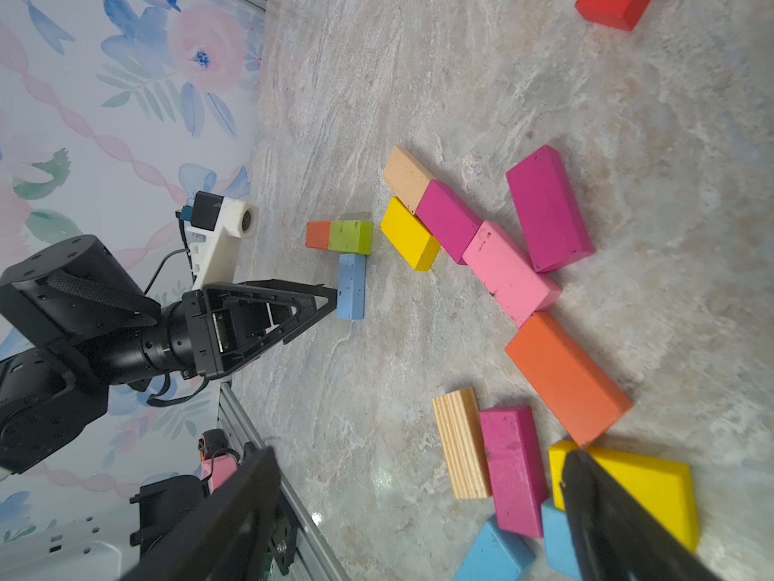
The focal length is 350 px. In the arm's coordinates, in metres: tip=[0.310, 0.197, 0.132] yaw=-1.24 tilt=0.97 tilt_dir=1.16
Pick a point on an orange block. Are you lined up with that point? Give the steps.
Orange block: at (579, 393)
Where the gripper would land, going straight down: (589, 407)
Offset right in the image ≈ -0.005 m
Offset up in the image ≈ 0.006 m
Image right, in the arm's axes = (cos(yaw), sin(yaw)) = (cos(-1.24), sin(-1.24)) = (0.325, -0.946)
Image up, in the arm's axes = (-sin(yaw), cos(yaw)) = (0.946, 0.325)
Move = offset right × image right + offset up × image up = -0.005 × (0.325, -0.946) + 0.006 × (0.946, 0.325) = (0.004, 0.007) m
New position = tip + move = (0.310, 0.197) + (0.004, 0.007) = (0.314, 0.204) m
Distance to move = √(0.004² + 0.007²) = 0.008 m
Lined up (within 0.02 m)? 0.008 < 0.02, so yes
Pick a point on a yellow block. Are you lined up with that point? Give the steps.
Yellow block: at (655, 481)
Where the gripper would land, going straight down: (589, 407)
Offset right in the image ≈ 0.024 m
Offset up in the image ≈ -0.024 m
Image right, in the arm's axes = (cos(yaw), sin(yaw)) = (cos(-1.24), sin(-1.24)) = (0.325, -0.946)
Image up, in the arm's axes = (-sin(yaw), cos(yaw)) = (0.946, 0.325)
Move = offset right × image right + offset up × image up = 0.024 × (0.325, -0.946) + (-0.024) × (0.946, 0.325) = (-0.015, -0.031) m
New position = tip + move = (0.310, 0.197) + (-0.015, -0.031) = (0.295, 0.166) m
Distance to move = √((-0.015)² + (-0.031)²) = 0.034 m
Lined up (within 0.02 m)? 0.034 ≥ 0.02, so no
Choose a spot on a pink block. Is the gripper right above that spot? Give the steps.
Pink block: at (559, 242)
Where the gripper would land, going straight down: (589, 407)
Offset right in the image ≈ -0.012 m
Offset up in the image ≈ 0.077 m
Image right, in the arm's axes = (cos(yaw), sin(yaw)) = (cos(-1.24), sin(-1.24)) = (0.325, -0.946)
Image up, in the arm's axes = (-sin(yaw), cos(yaw)) = (0.946, 0.325)
Move = offset right × image right + offset up × image up = -0.012 × (0.325, -0.946) + 0.077 × (0.946, 0.325) = (0.069, 0.036) m
New position = tip + move = (0.310, 0.197) + (0.069, 0.036) = (0.379, 0.233) m
Distance to move = √(0.069² + 0.036²) = 0.078 m
Lined up (within 0.02 m)? 0.078 ≥ 0.02, so no
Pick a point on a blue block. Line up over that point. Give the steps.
Blue block: at (500, 558)
Where the gripper would land, going straight down: (589, 407)
Offset right in the image ≈ -0.057 m
Offset up in the image ≈ -0.088 m
Image right, in the arm's axes = (cos(yaw), sin(yaw)) = (cos(-1.24), sin(-1.24)) = (0.325, -0.946)
Image up, in the arm's axes = (-sin(yaw), cos(yaw)) = (0.946, 0.325)
Move = offset right × image right + offset up × image up = -0.057 × (0.325, -0.946) + (-0.088) × (0.946, 0.325) = (-0.102, 0.025) m
New position = tip + move = (0.310, 0.197) + (-0.102, 0.025) = (0.208, 0.222) m
Distance to move = √((-0.102)² + 0.025²) = 0.105 m
Lined up already (within 0.02 m)? 0.105 ≥ 0.02, so no
